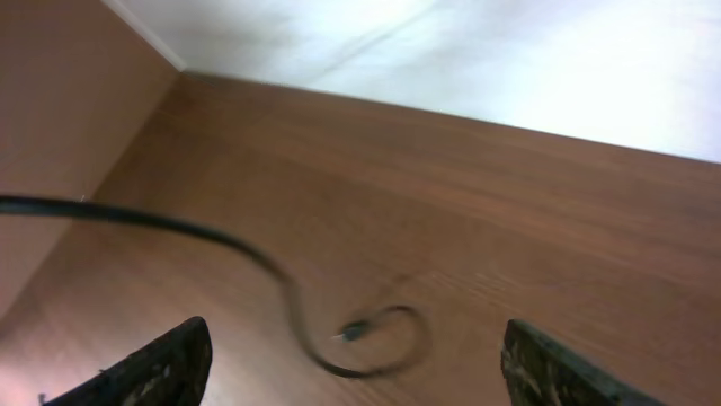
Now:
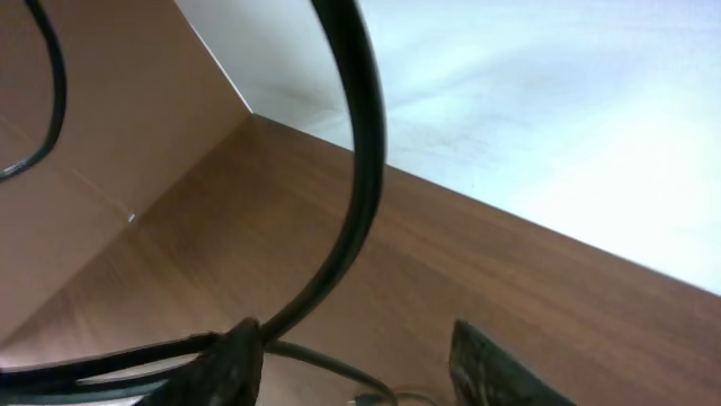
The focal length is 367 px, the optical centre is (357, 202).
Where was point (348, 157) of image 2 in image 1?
[287, 94]
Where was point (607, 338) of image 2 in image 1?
[559, 221]
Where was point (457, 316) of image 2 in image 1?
[412, 230]
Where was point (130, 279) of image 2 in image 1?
[91, 263]
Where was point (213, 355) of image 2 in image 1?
on the gripper
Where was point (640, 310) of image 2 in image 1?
[589, 187]
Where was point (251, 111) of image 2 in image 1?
[180, 67]
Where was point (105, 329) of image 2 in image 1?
[76, 316]
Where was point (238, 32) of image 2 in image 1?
out of view
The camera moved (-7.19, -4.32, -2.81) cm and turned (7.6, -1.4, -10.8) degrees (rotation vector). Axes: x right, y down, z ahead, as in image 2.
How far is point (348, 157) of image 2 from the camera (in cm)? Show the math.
Same point in image 1: (287, 94)
Lens distortion: small
With the camera's turn undone = (287, 94) rotated by (-7.6, 1.4, 10.8) degrees = (314, 135)
Disparity in x = 314 - 348 = -34 px
Pixels from centre = 314 - 357 = -43 px
Depth = (focal length · move right - pixels from centre · move ahead) / disparity = (367 · (-7.19) - (-43) · (-2.81)) / (-34) = (-2638.73 - 120.83) / (-34) = -2759.56 / (-34) = 81.2 cm
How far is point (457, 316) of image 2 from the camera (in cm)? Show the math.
Same point in image 1: (412, 230)
Lens distortion: small
With the camera's turn undone = (412, 230) rotated by (-7.6, 1.4, 10.8) degrees = (411, 291)
Disparity in x = 411 - 457 = -46 px
Pixels from centre = 411 - 357 = 54 px
Depth = (focal length · move right - pixels from centre · move ahead) / disparity = (367 · (-7.19) - 54 · (-2.81)) / (-46) = (-2638.73 - (-151.74)) / (-46) = -2486.99 / (-46) = 54.1 cm
